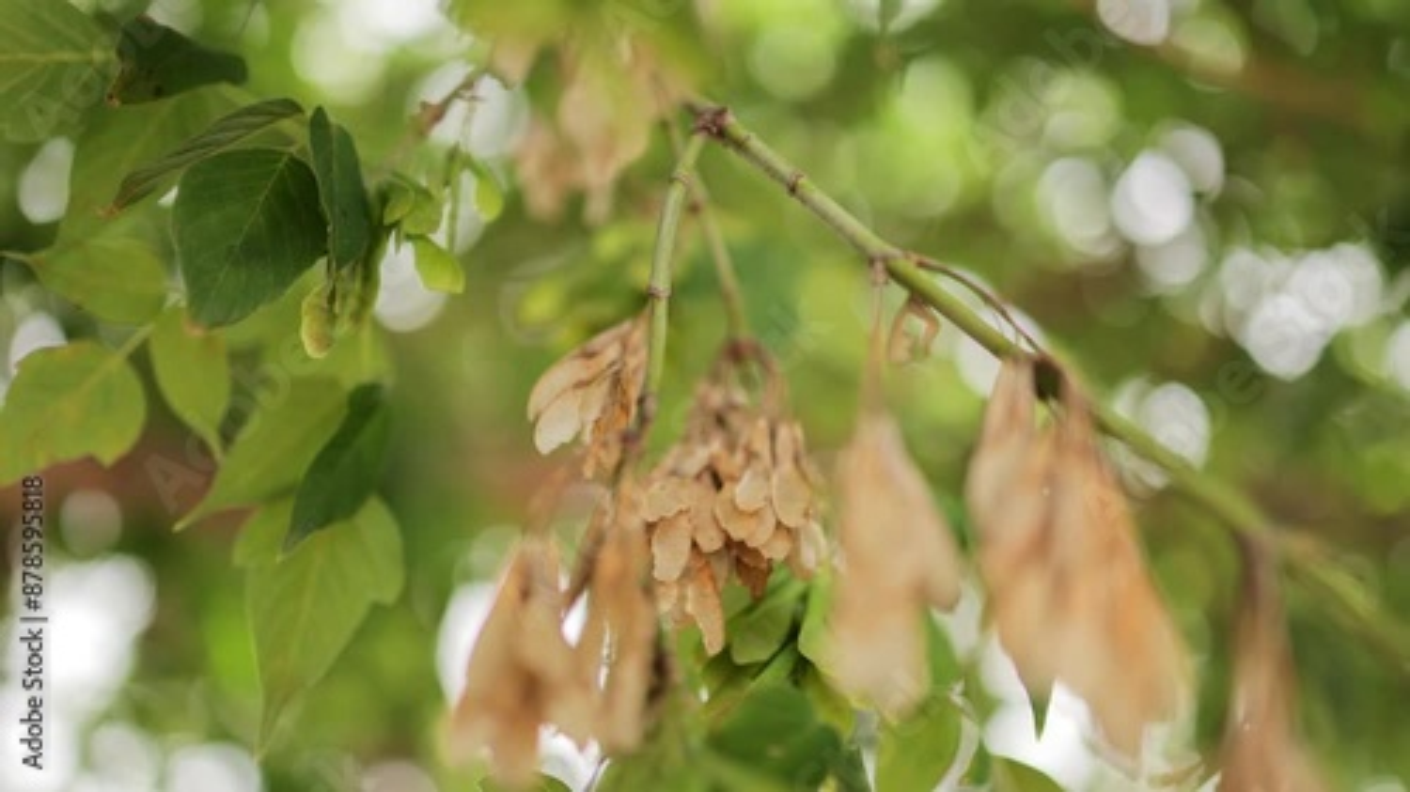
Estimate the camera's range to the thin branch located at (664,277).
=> 21.9 inches.
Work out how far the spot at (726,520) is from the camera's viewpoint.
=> 21.7 inches.
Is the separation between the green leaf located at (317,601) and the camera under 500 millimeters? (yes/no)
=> No.
